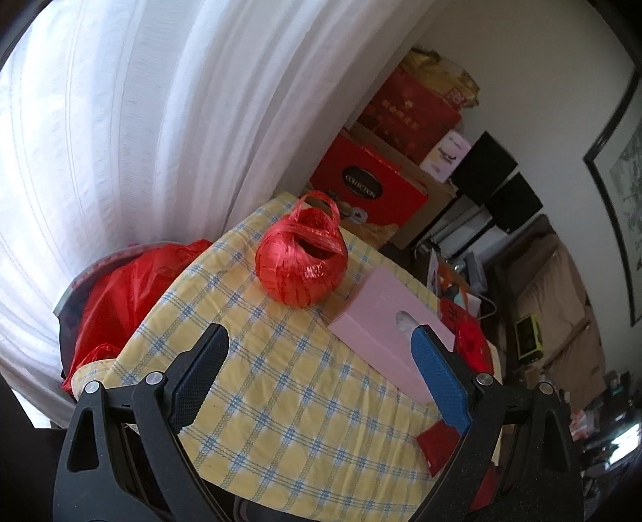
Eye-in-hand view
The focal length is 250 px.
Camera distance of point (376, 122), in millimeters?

Its depth is about 590 millimeters.

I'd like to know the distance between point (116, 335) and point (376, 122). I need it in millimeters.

It comes to 735 millimeters.

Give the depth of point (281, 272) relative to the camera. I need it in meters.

Approximately 0.218 meters.

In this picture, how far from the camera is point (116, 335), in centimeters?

25.2 centimeters from the camera.

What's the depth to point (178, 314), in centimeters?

It's about 20.6 centimeters away.

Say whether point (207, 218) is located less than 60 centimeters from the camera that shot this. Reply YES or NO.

YES

